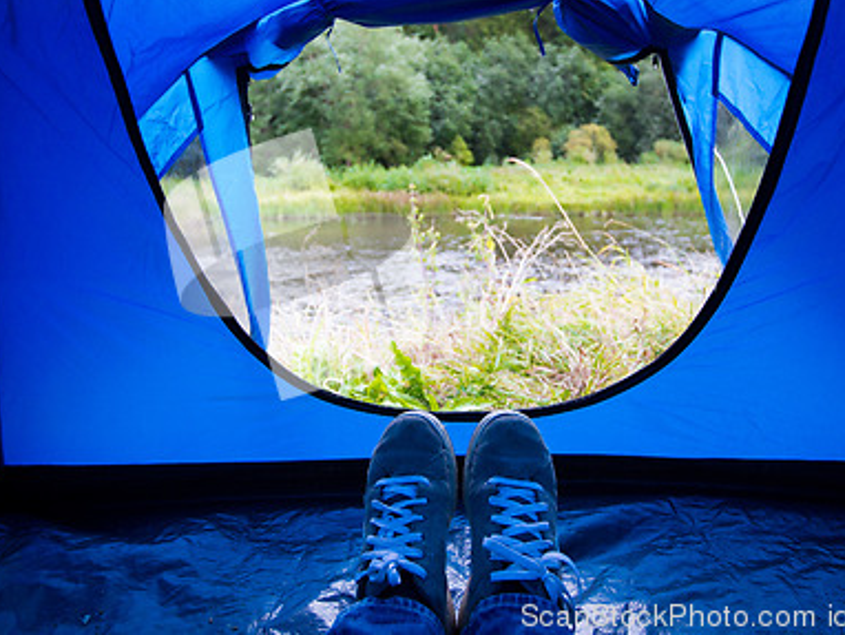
Q1. What's the actual width across the blue sneaker located at (410, 514) in mm? A rough figure will do. Number only.
A1. 96

Q2. Tell me the distance between the shoelace located at (527, 540) and the blue sneaker located at (410, 514). Answer in mm. A rough figure will do. Number only.
A2. 132

